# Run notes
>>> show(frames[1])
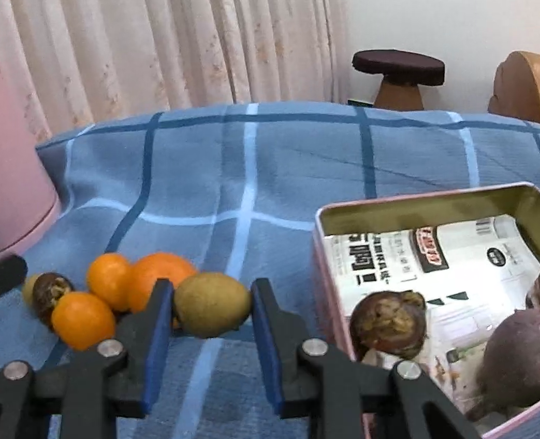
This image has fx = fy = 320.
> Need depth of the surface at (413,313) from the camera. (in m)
Around 0.146 m.
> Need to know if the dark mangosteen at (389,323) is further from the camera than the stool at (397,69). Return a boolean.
false
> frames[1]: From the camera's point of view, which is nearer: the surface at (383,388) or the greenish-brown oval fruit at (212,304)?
The surface at (383,388), it seems.
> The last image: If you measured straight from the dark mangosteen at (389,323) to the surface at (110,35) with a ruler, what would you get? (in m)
1.193 m or so.
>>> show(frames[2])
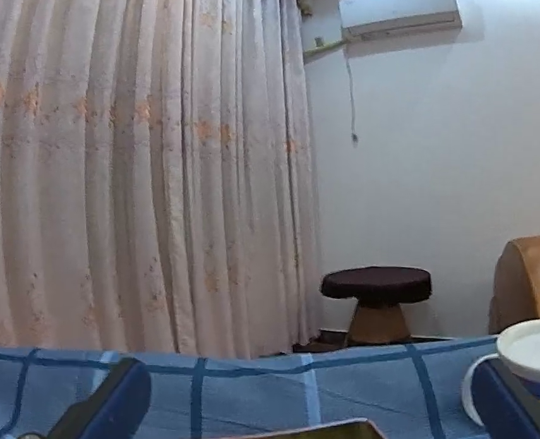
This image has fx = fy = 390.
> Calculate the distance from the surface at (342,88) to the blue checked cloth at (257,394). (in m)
It's about 2.552 m.
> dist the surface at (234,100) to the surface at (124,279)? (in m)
Approximately 1.089 m.
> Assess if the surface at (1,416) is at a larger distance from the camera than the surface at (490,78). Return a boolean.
false
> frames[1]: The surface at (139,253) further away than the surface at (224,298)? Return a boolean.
true
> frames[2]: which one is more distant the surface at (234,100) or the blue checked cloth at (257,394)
The more distant is the surface at (234,100).
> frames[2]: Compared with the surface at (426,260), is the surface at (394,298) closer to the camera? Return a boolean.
true
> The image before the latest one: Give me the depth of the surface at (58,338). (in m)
Around 0.168 m.
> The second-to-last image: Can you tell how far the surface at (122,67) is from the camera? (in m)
0.968 m, roughly.
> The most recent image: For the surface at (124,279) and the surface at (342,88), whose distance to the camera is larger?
The surface at (342,88) is further away.
